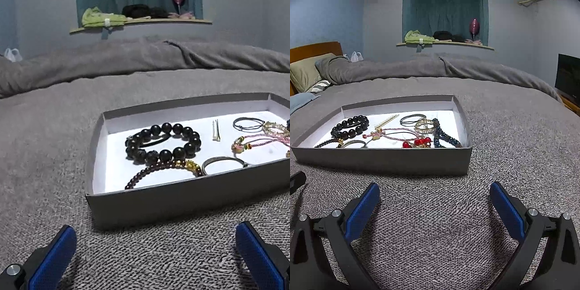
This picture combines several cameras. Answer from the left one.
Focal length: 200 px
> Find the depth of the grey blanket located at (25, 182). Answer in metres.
Roughly 0.209 metres from the viewpoint.
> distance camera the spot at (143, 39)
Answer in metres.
It's roughly 1.200 metres from the lens.
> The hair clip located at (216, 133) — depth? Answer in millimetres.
It's roughly 259 millimetres from the lens.
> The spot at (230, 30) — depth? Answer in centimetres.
Roughly 208.4 centimetres from the viewpoint.
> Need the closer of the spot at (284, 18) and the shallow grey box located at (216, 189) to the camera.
Should be the shallow grey box located at (216, 189).
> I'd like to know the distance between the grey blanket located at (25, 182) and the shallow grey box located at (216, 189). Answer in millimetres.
It comes to 208 millimetres.
